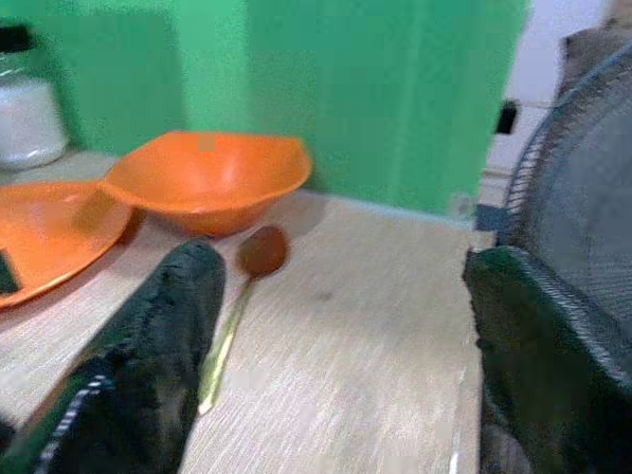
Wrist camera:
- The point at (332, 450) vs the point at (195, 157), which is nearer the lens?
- The point at (332, 450)
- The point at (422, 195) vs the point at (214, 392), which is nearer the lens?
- The point at (214, 392)
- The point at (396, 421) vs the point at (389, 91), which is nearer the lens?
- The point at (396, 421)
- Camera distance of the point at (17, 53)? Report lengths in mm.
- 466 mm
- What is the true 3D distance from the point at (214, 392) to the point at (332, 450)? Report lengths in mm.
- 80 mm
